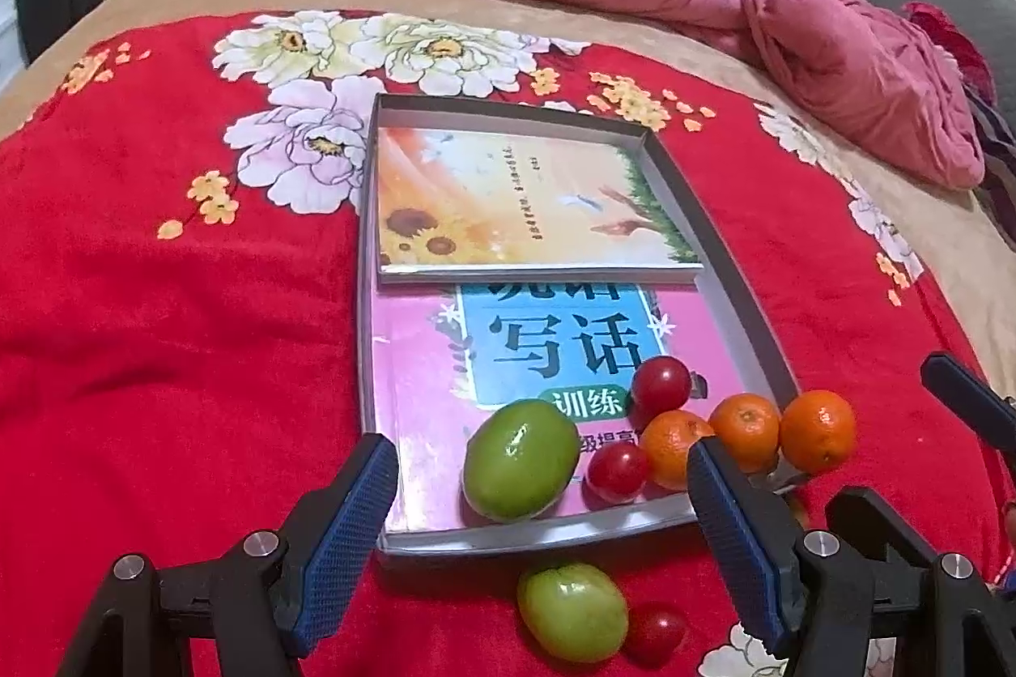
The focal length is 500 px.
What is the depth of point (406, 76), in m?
0.383
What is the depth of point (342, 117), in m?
0.331
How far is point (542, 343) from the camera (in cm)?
26.3
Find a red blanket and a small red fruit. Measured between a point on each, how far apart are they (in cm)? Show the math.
Red blanket: pixel (132, 332), depth ≈ 19.0 cm
Small red fruit: pixel (618, 471), depth ≈ 20.5 cm
Gap across the image ≈ 25.0 cm
Depth gap = 20.5 - 19.0 = 1.5 cm
Total distance = sqrt(gap across the image^2 + depth gap^2) = sqrt(25.0^2 + 1.5^2) = 25.0 cm
